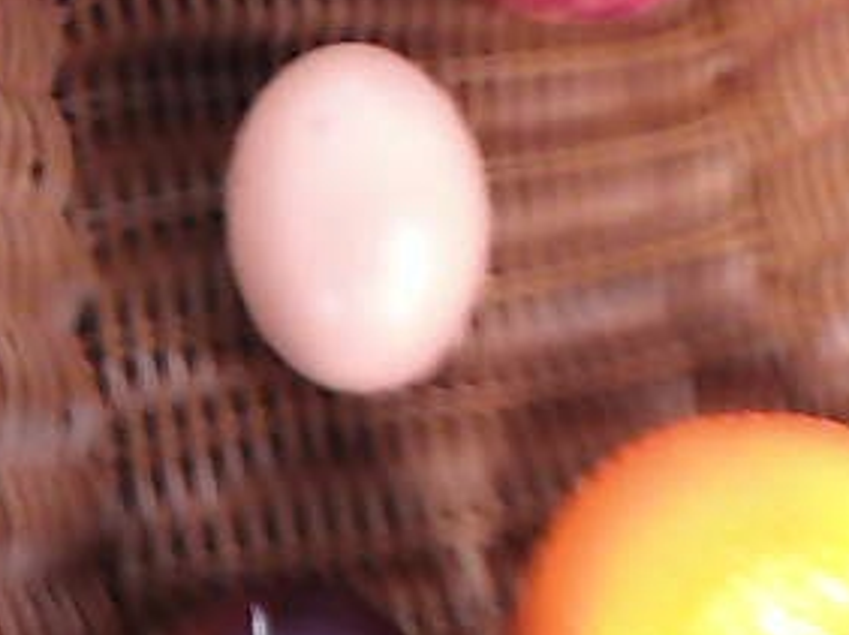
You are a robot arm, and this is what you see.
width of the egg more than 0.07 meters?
Nope.
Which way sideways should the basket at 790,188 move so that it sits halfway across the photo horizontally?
Left.
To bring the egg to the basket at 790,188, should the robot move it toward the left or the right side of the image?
Right.
